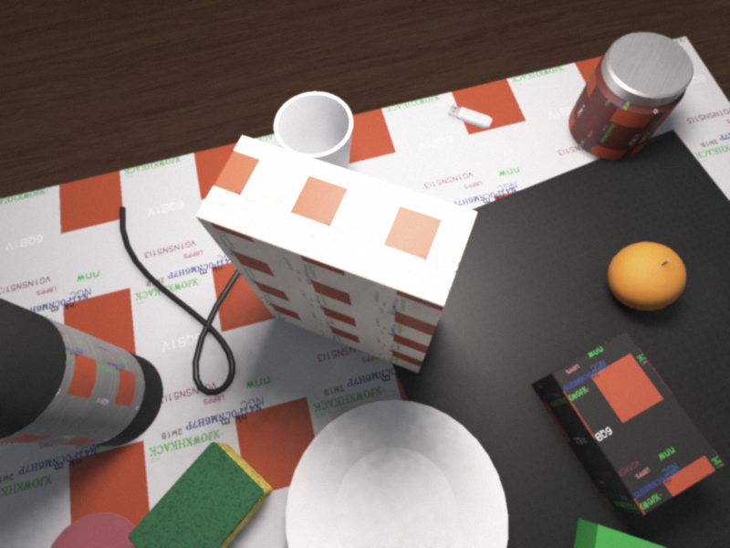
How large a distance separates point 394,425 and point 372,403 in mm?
28

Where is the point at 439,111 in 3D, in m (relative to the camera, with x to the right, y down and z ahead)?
(0.089, -0.193, 0.581)

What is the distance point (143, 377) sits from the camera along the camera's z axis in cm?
44.1

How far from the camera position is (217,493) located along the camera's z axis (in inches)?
15.96

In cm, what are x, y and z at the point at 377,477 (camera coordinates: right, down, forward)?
(1.1, 18.2, 43.7)

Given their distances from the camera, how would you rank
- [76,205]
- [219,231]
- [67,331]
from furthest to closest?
[76,205] → [67,331] → [219,231]

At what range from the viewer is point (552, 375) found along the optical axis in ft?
1.331

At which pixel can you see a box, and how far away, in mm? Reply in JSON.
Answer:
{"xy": [338, 248], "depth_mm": 280}

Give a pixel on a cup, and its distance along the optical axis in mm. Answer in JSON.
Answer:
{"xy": [316, 128], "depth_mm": 525}

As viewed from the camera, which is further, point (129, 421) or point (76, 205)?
point (76, 205)

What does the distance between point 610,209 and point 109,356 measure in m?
0.508

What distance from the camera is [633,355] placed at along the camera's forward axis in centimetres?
40.7

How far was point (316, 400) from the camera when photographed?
0.468m

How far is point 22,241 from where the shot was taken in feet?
1.775

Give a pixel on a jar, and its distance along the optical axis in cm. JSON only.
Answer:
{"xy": [630, 94], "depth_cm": 46.1}

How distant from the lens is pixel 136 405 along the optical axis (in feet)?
1.397

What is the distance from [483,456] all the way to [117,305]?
0.393 meters

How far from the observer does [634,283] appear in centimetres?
44.4

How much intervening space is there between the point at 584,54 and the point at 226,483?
5.575ft

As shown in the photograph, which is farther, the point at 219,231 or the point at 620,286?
the point at 620,286
